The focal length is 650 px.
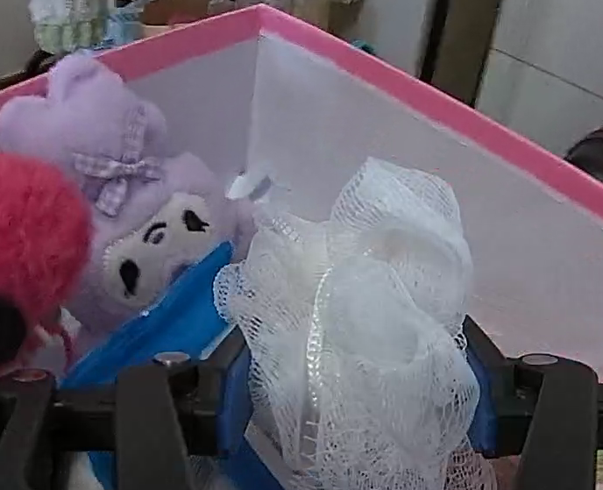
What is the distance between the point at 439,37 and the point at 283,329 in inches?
25.61

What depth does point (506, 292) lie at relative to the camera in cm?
24.7

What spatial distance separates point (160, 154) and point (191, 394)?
0.461ft

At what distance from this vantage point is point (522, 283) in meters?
0.239

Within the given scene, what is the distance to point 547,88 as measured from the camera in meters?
0.863

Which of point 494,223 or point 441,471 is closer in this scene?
point 441,471

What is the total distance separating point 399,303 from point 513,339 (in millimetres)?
158

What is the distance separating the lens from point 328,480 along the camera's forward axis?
113 mm

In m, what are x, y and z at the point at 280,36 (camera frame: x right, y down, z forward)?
(-0.010, -0.090, 0.273)

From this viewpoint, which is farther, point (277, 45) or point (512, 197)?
point (277, 45)

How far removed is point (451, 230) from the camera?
0.123 m

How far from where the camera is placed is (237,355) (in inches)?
4.69

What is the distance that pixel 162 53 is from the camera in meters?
0.247

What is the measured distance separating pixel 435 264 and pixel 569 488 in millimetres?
63

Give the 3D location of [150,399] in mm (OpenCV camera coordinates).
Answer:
(-22, 22, 91)

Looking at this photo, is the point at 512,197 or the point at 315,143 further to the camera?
the point at 315,143

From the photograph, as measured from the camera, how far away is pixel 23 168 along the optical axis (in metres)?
0.141
